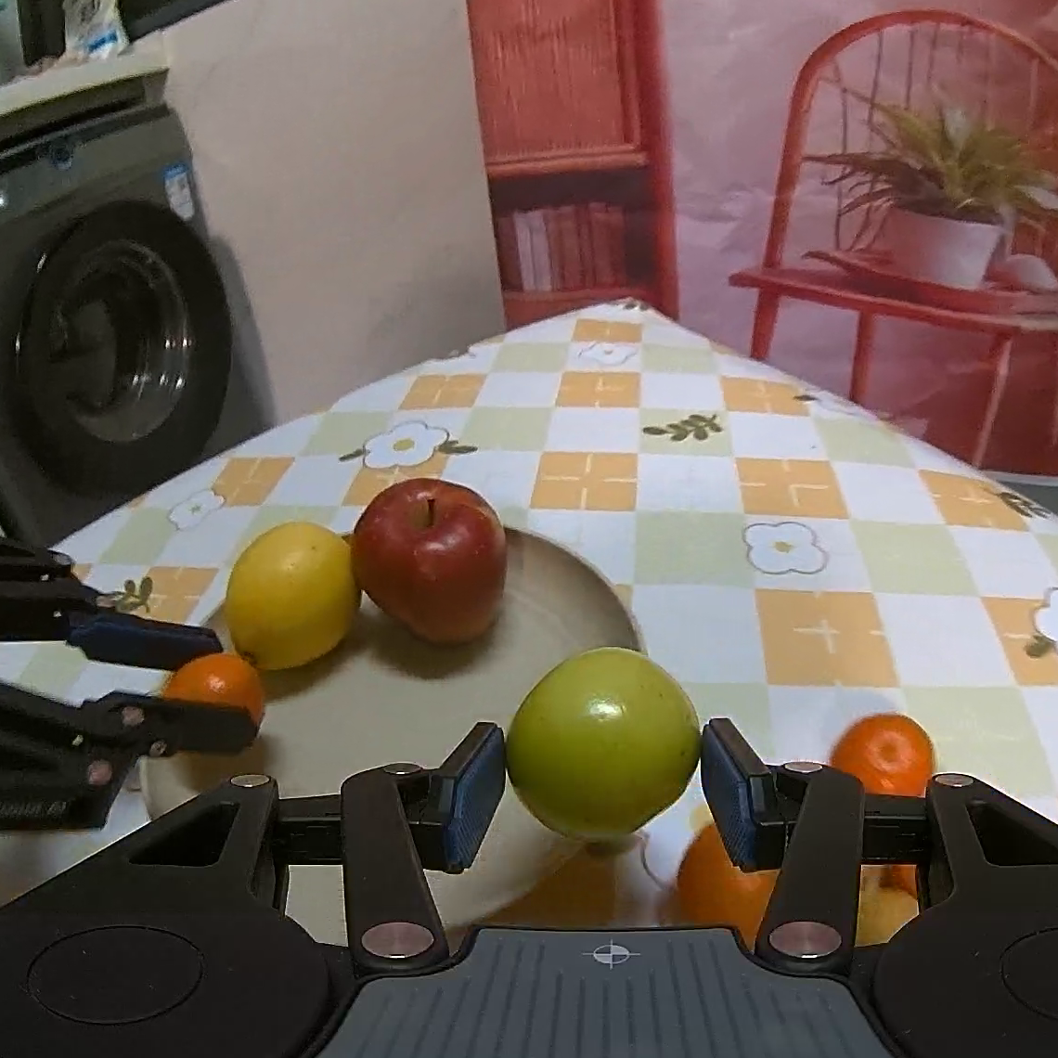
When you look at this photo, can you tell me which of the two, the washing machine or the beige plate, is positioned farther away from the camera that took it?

washing machine

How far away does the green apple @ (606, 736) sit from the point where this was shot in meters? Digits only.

0.14

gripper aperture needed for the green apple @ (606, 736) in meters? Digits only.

0.04

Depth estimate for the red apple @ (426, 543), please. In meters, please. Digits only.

0.25

